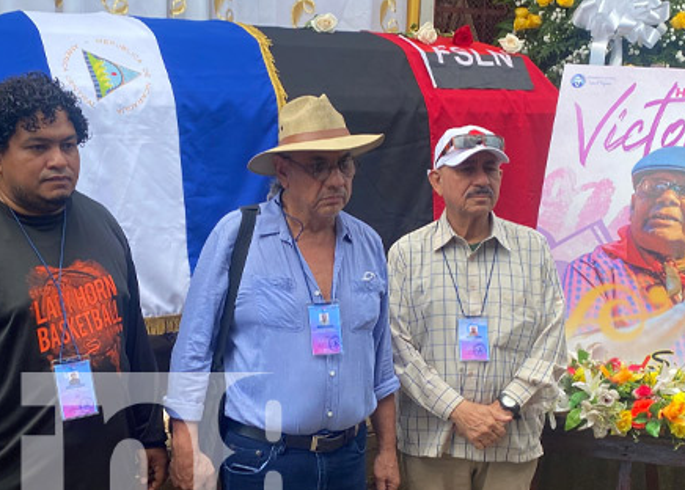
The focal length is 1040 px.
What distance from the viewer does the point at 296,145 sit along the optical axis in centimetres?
285

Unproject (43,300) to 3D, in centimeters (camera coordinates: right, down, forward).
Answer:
(-70, 13, 237)

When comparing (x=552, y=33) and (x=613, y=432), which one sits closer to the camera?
(x=613, y=432)

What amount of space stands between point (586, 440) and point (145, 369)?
1.70 m

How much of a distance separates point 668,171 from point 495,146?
985 mm

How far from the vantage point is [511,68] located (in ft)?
15.5

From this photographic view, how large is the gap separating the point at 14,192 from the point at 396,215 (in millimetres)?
2101

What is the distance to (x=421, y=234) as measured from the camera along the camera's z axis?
3.29m

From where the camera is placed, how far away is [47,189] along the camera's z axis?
2414mm

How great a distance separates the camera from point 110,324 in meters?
2.53

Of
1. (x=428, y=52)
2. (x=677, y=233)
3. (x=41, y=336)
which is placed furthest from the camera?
(x=428, y=52)

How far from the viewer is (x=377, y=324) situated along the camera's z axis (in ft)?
9.95

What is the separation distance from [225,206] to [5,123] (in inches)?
61.8

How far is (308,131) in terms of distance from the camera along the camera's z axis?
9.51ft

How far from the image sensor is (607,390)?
11.7 ft

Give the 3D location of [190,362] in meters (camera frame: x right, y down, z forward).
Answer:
(-0.41, 0.32, 2.78)

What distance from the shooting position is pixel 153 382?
270 centimetres

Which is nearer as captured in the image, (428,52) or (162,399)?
(162,399)

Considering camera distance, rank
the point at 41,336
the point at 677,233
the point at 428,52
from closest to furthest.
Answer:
the point at 41,336 < the point at 677,233 < the point at 428,52

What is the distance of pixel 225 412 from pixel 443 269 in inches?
32.9

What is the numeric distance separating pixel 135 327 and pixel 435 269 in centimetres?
99

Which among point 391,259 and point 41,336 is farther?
point 391,259

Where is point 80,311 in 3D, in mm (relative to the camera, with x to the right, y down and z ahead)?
(-627, 159, 2445)
